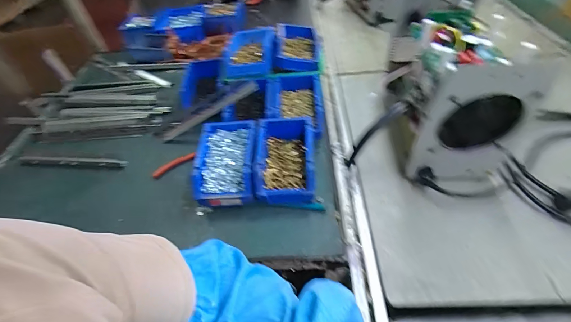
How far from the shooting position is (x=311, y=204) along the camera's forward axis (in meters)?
0.50

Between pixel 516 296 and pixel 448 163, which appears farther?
pixel 448 163

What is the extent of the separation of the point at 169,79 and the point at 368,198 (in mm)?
689

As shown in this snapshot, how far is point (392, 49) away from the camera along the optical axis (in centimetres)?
67.6

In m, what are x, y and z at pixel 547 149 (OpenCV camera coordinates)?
(0.492, -0.021, 0.539)

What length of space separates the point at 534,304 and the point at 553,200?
0.577 feet

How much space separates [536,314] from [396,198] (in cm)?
23.9

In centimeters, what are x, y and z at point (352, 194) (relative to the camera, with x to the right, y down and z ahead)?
(12.6, 6.3, 54.2)

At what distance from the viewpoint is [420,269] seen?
1.460 feet

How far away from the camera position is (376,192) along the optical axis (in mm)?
541

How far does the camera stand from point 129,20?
3.399 ft

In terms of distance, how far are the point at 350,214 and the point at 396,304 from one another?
154mm

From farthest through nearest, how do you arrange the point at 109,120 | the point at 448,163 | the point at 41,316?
the point at 109,120 > the point at 448,163 > the point at 41,316

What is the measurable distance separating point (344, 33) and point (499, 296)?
79.3 cm

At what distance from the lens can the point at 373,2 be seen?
1.01m

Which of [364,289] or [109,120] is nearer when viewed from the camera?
[364,289]

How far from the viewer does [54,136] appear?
71.2cm

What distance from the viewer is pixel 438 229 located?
481 millimetres

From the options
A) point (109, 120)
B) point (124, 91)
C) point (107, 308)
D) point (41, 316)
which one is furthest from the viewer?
point (124, 91)

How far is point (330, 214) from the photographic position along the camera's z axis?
49.3 centimetres

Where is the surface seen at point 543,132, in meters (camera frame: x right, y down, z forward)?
(0.505, -0.056, 0.562)

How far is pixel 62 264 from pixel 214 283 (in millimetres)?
137
